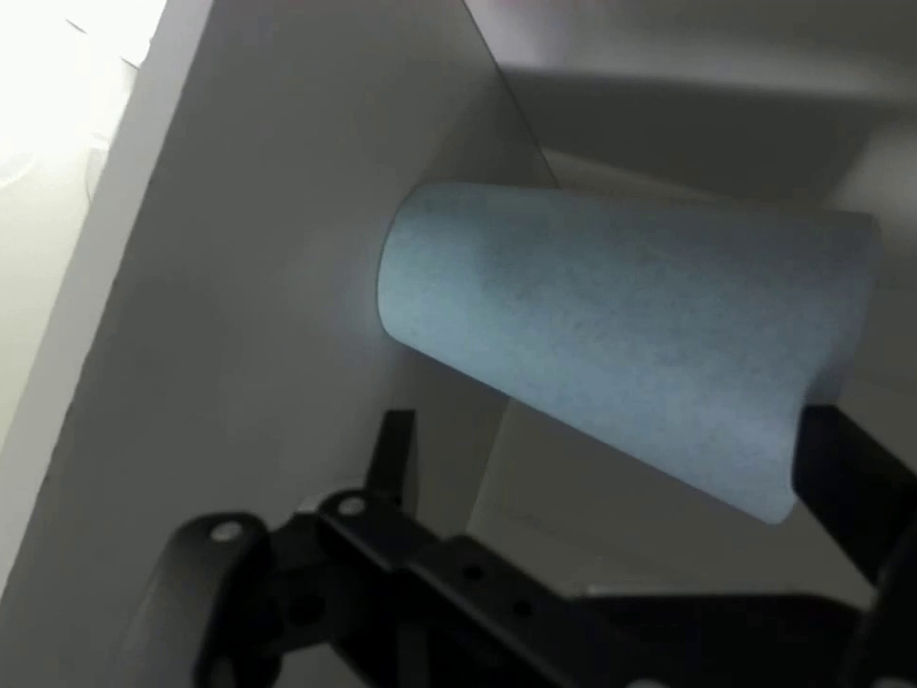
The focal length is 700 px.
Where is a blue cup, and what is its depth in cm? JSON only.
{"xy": [625, 335], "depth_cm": 18.0}
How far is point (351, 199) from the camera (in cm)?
19.0
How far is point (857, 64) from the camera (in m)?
0.189
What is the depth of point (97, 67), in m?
0.386
